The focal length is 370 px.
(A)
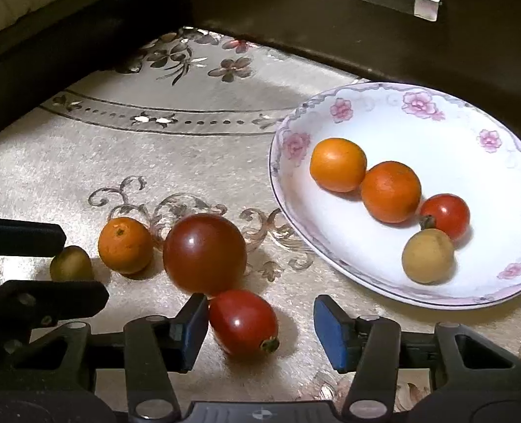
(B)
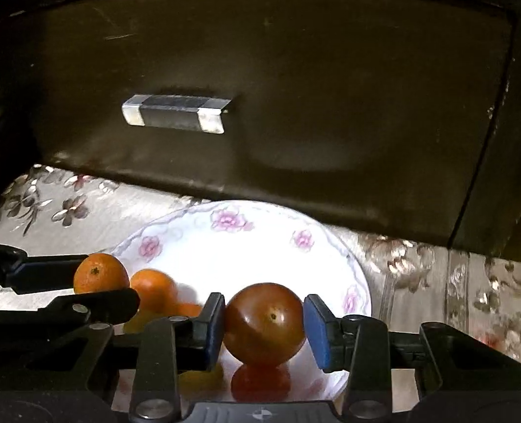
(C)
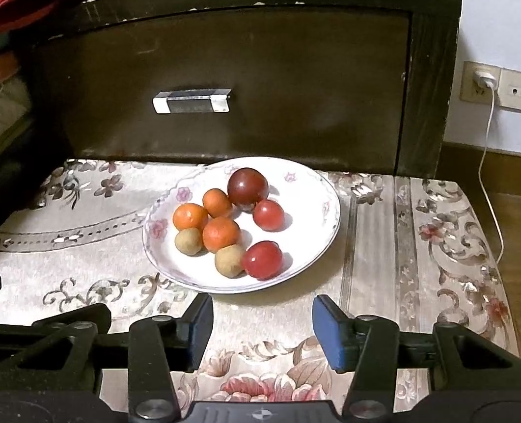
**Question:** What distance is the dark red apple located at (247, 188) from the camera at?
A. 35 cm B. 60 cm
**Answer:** A. 35 cm

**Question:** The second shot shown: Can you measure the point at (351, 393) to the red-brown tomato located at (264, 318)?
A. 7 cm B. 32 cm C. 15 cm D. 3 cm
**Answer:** A. 7 cm

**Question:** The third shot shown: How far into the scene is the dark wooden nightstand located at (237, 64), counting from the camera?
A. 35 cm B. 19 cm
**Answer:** A. 35 cm

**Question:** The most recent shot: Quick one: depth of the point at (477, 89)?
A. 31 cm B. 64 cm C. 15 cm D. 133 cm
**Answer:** B. 64 cm

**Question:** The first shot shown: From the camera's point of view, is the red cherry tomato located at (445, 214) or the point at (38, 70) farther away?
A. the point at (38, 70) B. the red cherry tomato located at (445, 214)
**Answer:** A. the point at (38, 70)

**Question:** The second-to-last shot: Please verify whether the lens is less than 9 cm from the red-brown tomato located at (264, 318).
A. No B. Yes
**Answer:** A. No

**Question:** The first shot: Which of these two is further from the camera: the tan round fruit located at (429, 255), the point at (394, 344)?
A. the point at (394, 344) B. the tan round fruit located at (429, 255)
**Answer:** B. the tan round fruit located at (429, 255)

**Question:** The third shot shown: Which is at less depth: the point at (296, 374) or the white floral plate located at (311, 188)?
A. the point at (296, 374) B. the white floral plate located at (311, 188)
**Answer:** A. the point at (296, 374)

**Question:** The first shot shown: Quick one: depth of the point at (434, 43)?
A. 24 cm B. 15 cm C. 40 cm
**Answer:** A. 24 cm

